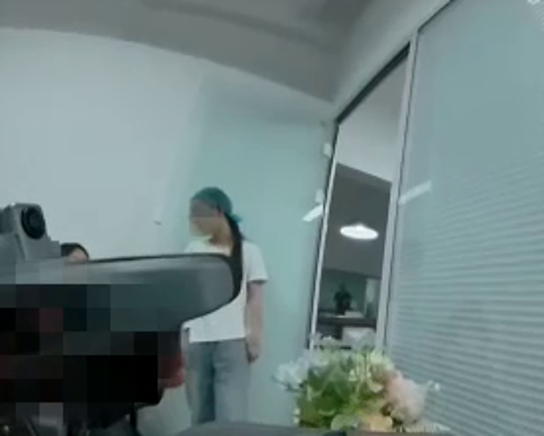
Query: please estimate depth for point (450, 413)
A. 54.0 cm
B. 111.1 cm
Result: A.
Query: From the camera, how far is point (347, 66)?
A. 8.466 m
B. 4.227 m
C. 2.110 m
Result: C.
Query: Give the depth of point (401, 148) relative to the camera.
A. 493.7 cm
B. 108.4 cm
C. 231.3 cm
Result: B.
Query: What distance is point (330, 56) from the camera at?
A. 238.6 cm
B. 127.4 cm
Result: A.
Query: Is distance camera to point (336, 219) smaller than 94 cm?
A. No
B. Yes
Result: A.
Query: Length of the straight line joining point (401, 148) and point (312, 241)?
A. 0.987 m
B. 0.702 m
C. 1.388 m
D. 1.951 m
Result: A.
